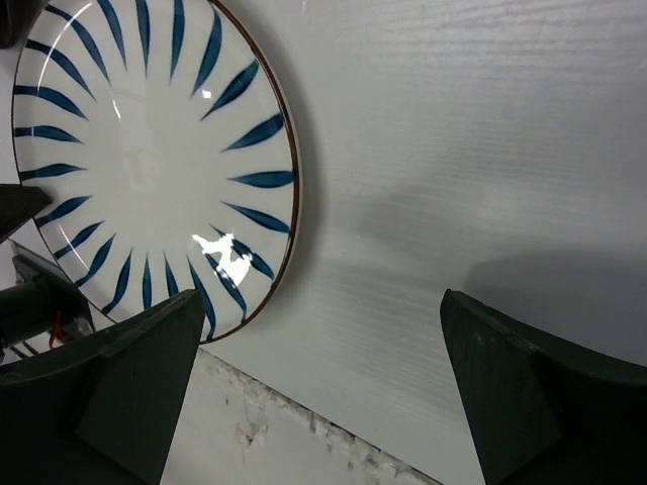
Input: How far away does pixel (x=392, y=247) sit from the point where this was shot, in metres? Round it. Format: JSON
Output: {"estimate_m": 0.17}
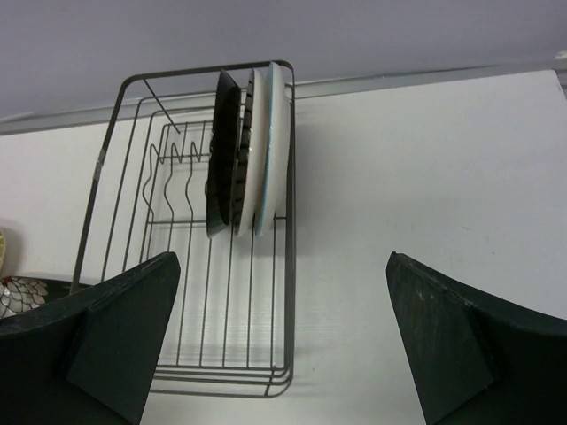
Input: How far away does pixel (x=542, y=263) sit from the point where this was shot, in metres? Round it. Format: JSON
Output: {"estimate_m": 0.42}
